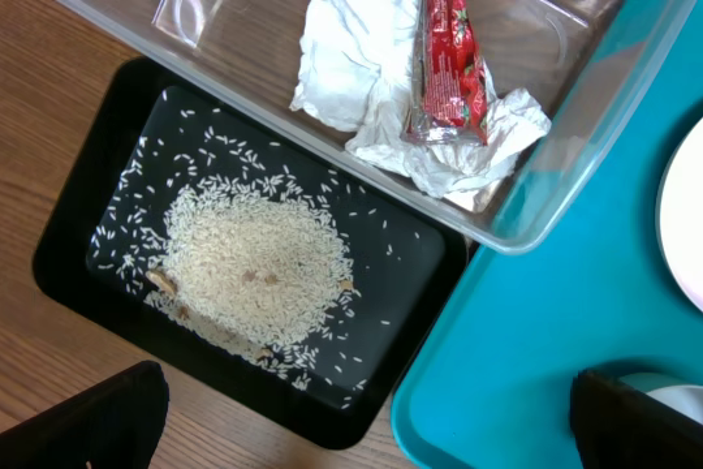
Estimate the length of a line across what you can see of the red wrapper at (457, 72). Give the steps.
Actual size ≈ 4.5 cm
Endpoints: (413, 72), (484, 72)
Apparent size = 484 − 413 = 71 px
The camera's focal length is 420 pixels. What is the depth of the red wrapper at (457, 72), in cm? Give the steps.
Depth = focal length × actual size ÷ apparent size = 420 × 4.5 ÷ 71 = 26.6 cm
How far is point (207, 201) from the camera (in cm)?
32.3
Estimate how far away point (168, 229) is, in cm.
32.8
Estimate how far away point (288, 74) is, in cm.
30.6
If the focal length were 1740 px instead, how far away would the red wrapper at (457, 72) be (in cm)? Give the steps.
Depth = focal length × actual size ÷ apparent size = 1740 × 4.5 ÷ 71 = 110.3 cm
